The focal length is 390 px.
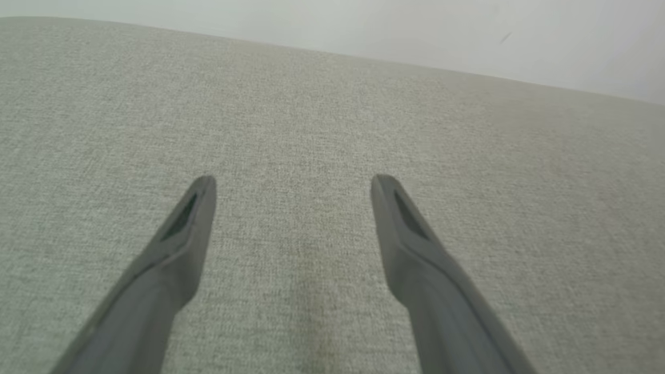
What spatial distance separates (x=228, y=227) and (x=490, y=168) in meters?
0.150

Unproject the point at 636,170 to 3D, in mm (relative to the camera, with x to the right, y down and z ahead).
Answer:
(196, -11, 269)

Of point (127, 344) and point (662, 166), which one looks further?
point (662, 166)

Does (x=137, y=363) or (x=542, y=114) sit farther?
(x=542, y=114)

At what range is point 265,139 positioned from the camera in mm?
208

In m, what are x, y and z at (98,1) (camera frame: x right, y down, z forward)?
(-0.295, -0.234, 0.440)

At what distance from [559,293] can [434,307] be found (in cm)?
12.7

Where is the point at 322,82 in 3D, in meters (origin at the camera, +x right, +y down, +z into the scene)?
(-0.007, -0.077, 0.281)

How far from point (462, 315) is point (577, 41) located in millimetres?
610

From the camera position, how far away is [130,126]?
0.644 ft

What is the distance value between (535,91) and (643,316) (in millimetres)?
236

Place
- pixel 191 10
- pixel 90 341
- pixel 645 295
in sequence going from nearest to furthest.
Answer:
pixel 90 341
pixel 645 295
pixel 191 10

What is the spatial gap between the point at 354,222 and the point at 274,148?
60 mm

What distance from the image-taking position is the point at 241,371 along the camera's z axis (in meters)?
0.124

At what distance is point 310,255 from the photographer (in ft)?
0.522

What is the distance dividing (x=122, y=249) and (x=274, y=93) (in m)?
0.144

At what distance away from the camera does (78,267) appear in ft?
0.441

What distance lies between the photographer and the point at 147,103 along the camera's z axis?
0.703 ft

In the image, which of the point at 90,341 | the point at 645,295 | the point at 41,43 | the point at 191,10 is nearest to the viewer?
the point at 90,341

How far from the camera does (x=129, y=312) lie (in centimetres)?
6.6

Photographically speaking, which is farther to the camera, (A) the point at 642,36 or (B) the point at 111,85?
(A) the point at 642,36

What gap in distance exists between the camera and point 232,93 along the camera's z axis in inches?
9.46

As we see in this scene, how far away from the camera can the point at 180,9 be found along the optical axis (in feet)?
1.504
